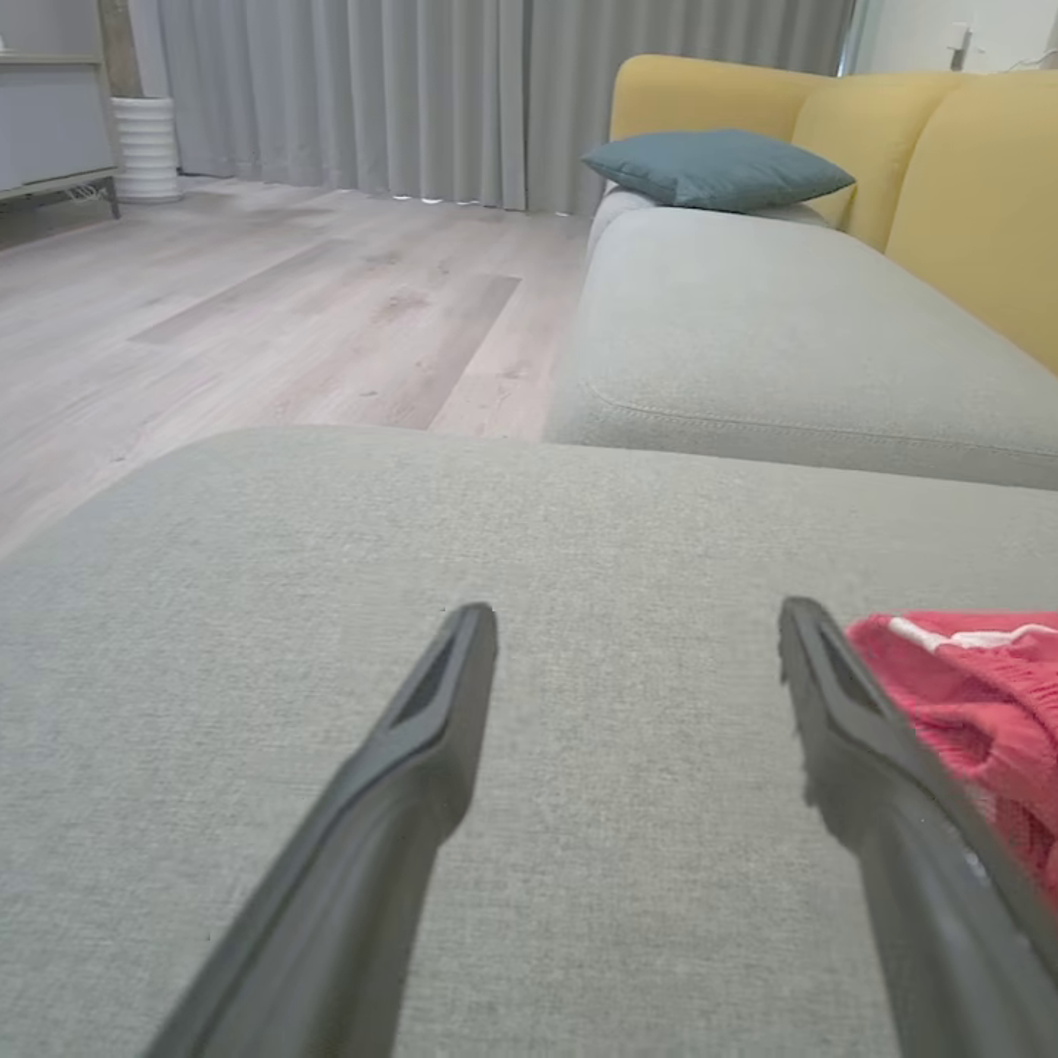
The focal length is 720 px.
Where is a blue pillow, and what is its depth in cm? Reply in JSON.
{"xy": [714, 165], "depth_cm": 157.0}
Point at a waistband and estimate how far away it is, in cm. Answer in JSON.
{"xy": [1016, 735], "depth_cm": 18.4}
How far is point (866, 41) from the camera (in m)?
2.817
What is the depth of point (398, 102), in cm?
326.4
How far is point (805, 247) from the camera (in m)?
1.208
